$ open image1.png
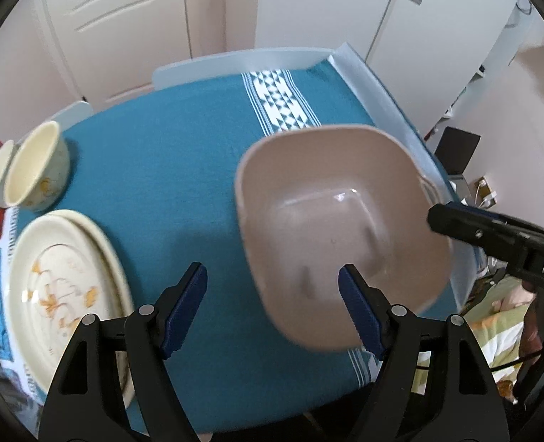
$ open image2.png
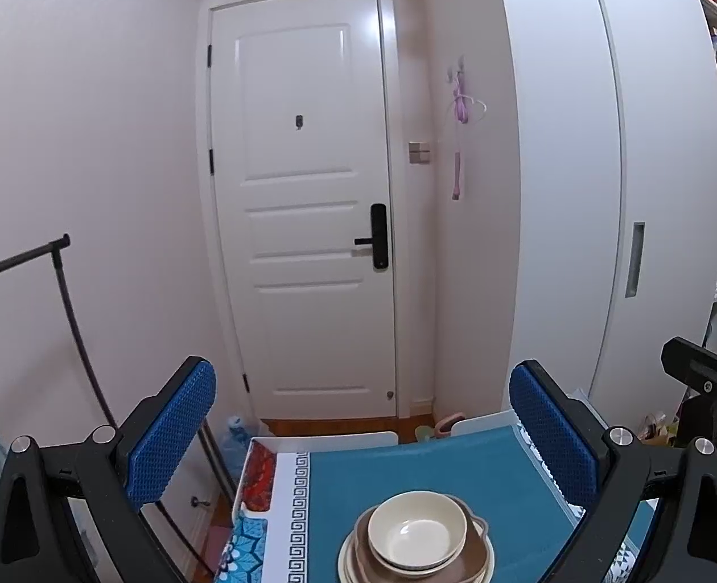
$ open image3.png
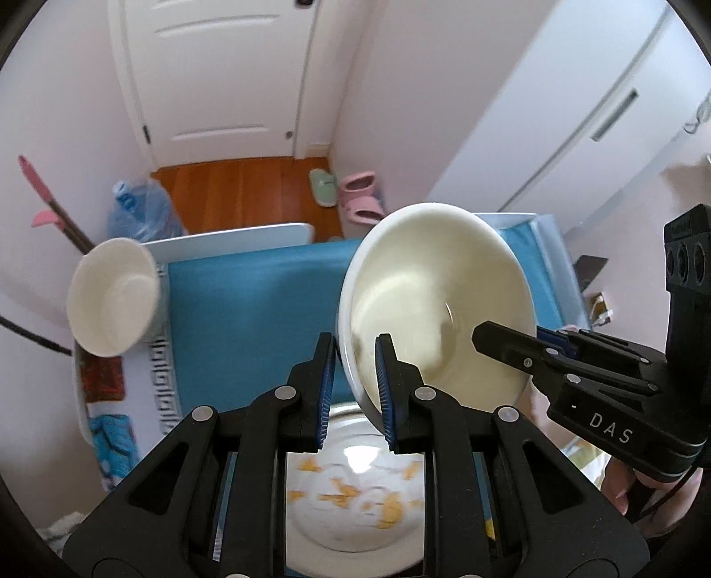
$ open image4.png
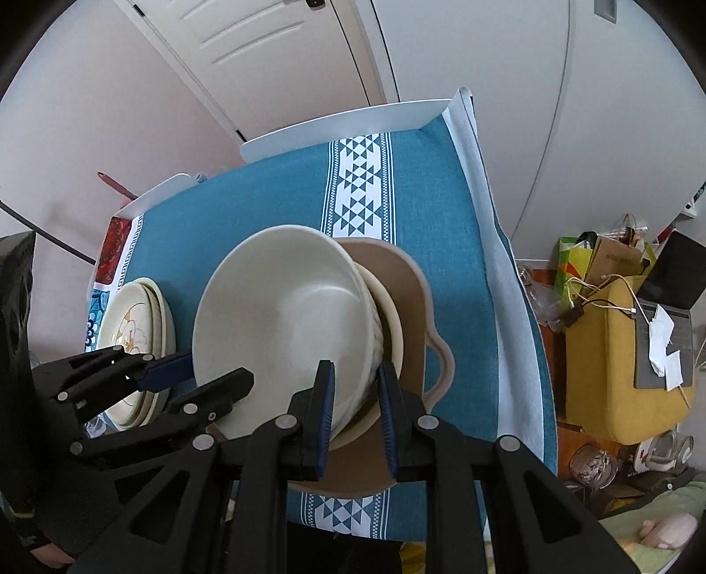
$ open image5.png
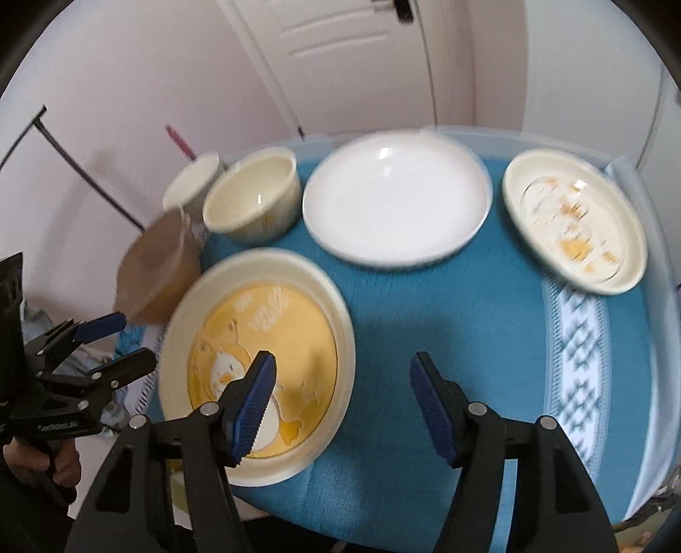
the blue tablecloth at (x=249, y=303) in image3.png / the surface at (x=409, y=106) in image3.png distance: 0.65 metres
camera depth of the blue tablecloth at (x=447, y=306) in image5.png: 0.20 metres
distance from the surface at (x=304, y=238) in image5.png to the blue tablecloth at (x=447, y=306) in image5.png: 0.16 metres
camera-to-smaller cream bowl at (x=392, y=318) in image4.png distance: 0.14 metres
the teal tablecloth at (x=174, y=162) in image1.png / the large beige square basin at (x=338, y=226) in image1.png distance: 0.18 metres
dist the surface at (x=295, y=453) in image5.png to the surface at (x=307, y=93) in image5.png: 1.46 metres
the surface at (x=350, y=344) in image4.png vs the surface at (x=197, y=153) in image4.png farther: the surface at (x=197, y=153) in image4.png
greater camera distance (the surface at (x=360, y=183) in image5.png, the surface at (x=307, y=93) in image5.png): the surface at (x=307, y=93) in image5.png
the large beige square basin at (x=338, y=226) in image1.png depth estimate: 0.20 metres
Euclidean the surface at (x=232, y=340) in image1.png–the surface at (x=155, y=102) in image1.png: 0.31 metres
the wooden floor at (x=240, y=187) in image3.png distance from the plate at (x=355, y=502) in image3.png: 1.44 metres
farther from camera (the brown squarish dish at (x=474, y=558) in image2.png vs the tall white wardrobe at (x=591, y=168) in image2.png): the tall white wardrobe
